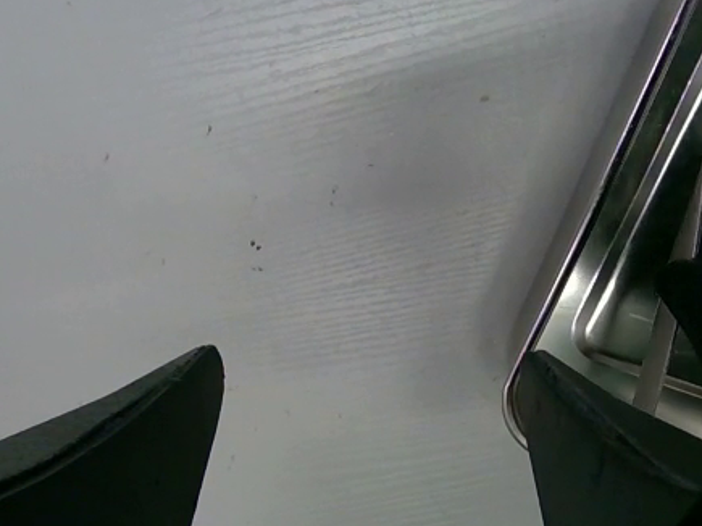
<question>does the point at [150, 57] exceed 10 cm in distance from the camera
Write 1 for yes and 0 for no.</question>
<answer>1</answer>
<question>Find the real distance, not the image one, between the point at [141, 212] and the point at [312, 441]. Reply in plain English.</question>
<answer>Measured point to point, the point at [141, 212] and the point at [312, 441] are 12.9 cm apart.</answer>
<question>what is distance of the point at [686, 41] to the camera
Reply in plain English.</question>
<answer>The range from the camera to the point at [686, 41] is 23.6 cm.</answer>
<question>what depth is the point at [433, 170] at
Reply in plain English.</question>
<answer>The distance from the camera to the point at [433, 170] is 25.9 cm.</answer>
